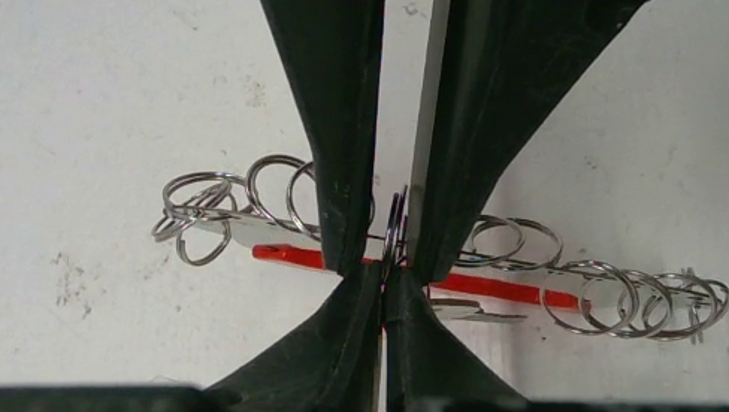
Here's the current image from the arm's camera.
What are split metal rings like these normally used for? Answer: They are normally used to hold keys or small tags together.
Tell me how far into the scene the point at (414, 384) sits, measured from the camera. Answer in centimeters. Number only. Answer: 8.0
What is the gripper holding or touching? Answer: It appears to be gripping a metal ring between its fingertips.
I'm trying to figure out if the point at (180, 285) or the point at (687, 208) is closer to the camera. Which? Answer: point at (687, 208)
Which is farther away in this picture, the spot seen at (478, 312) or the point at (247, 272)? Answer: point at (247, 272)
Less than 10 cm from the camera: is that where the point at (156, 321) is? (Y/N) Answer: N
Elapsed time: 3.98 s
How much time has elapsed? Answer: 3.98 s
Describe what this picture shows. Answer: Two dark gripper fingers reach down over a pale, slightly marked surface where several silver metal rings lie along a flat strip beside a thin red piece.
